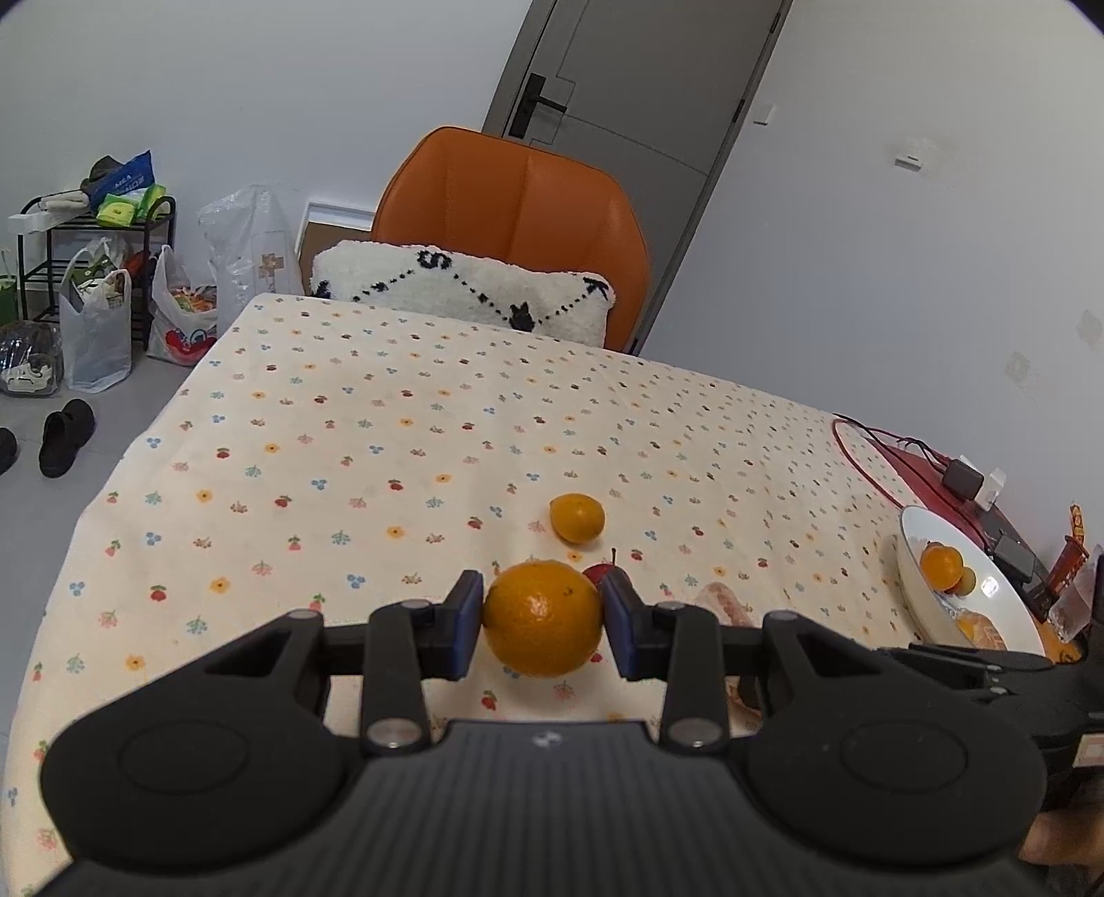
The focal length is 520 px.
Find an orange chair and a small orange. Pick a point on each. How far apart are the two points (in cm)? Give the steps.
Orange chair: at (513, 208), depth ~ 79.4 cm
Small orange: at (577, 517), depth ~ 24.3 cm
Difference in the image plane ~ 46.0 cm
Depth difference = 79.4 - 24.3 = 55.1 cm
Distance = sqrt(difference in the image plane**2 + depth difference**2) = sqrt(46.0**2 + 55.1**2) = 71.8 cm
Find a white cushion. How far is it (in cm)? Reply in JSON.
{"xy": [463, 286], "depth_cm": 67.9}
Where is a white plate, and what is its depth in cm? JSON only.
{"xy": [918, 586], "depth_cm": 27.8}
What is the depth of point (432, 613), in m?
0.11
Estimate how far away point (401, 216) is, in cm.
65.7
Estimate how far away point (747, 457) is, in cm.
40.2
